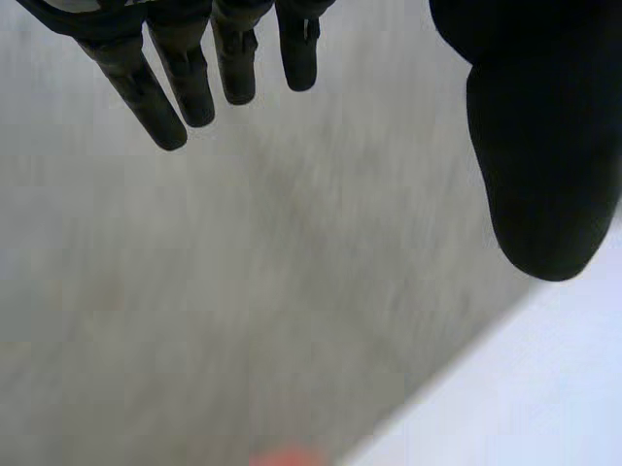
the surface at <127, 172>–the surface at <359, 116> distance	38 cm.
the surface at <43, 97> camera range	51 cm.
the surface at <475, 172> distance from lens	73 cm.
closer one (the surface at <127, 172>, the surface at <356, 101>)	The surface at <127, 172>.
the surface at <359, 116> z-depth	66 cm.
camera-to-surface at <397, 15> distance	71 cm.
